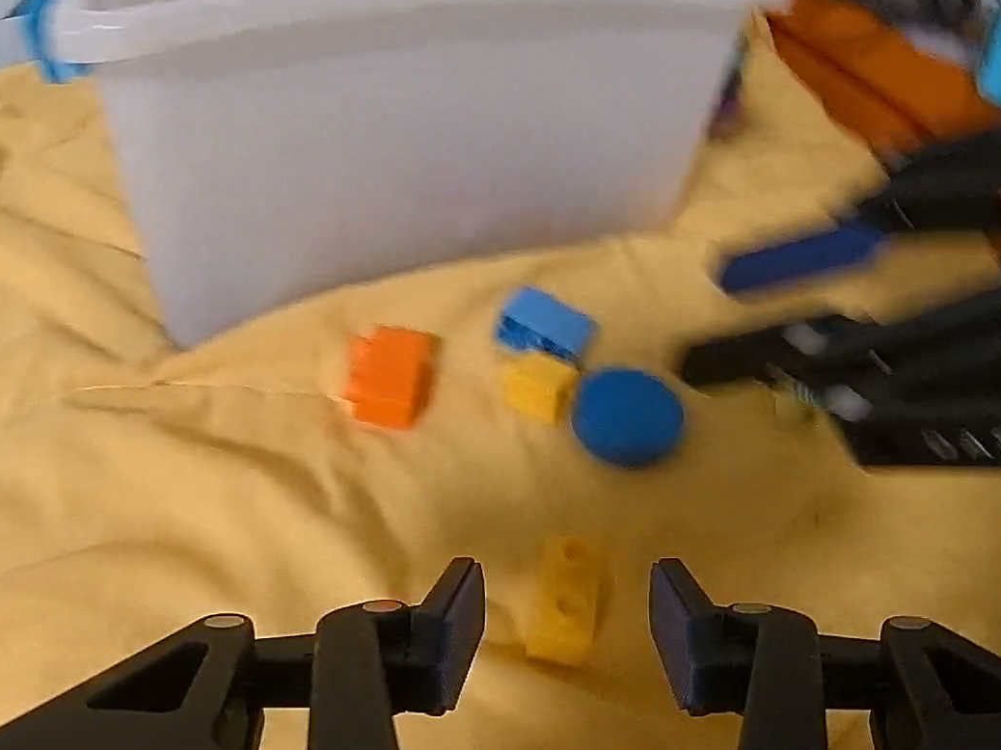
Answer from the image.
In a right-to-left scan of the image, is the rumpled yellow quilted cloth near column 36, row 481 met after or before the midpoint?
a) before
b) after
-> b)
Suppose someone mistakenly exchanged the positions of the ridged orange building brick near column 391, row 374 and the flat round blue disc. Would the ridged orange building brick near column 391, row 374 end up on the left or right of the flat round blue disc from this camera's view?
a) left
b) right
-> b)
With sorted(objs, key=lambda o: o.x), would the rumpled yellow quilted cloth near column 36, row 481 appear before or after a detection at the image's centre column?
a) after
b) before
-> b)
